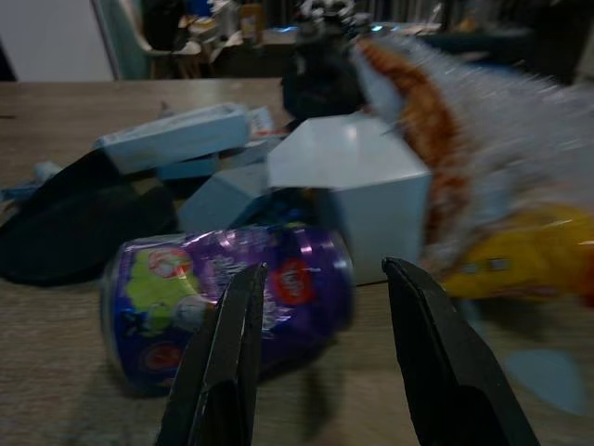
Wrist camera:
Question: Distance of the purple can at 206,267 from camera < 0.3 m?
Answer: yes

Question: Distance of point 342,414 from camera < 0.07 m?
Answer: no

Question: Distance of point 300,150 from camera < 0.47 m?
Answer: yes

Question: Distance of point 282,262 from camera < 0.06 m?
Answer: no

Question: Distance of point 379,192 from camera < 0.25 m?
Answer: yes

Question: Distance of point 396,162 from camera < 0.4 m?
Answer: yes

